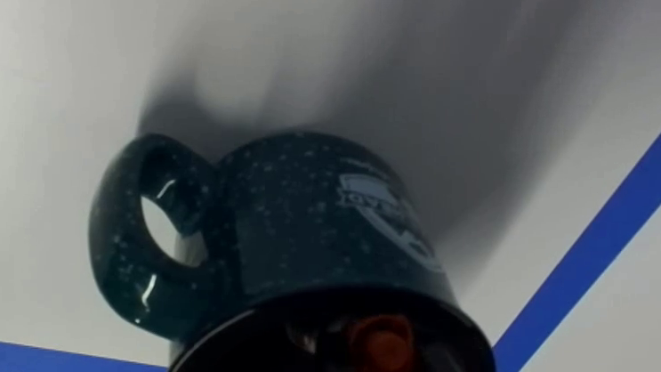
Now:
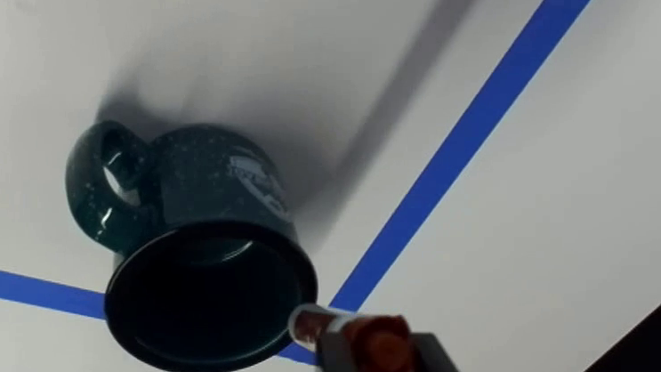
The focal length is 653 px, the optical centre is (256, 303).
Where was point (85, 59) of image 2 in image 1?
[118, 50]
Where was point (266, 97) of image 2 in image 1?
[387, 85]
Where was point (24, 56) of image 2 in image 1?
[31, 55]
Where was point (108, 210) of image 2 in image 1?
[151, 278]
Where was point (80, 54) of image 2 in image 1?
[110, 44]
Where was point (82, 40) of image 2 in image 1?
[111, 22]
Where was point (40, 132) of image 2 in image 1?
[66, 162]
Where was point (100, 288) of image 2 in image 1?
[166, 363]
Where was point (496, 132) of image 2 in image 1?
out of view
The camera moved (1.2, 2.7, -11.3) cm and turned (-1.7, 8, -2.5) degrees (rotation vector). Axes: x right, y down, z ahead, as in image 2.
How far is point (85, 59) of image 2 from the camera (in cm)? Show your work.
Same point in image 1: (118, 50)
Lens distortion: small
With the camera's turn undone = (118, 50) rotated by (1.7, -8, 2.5) degrees = (29, 9)
Disparity in x = 29 − 85 = -56 px
Pixels from centre = 29 − 256 = -227 px
Depth = (focal length × move right − pixels from centre × move ahead) / disparity = (653 × 1.2 − (-227) × (-11.3)) / (-56) = (783.6 − 2565.1) / (-56) = -1781.5 / (-56) = 31.8 cm
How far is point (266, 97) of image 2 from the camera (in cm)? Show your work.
Same point in image 1: (387, 85)
Lens distortion: small
With the camera's turn undone = (387, 85) rotated by (1.7, -8, 2.5) degrees = (305, 72)
Disparity in x = 305 − 266 = 39 px
Pixels from centre = 305 − 256 = 49 px
Depth = (focal length × move right − pixels from centre × move ahead) / disparity = (653 × 1.2 − 49 × (-11.3)) / 39 = (783.6 − (-553.7)) / 39 = 1337.3 / 39 = 34.3 cm
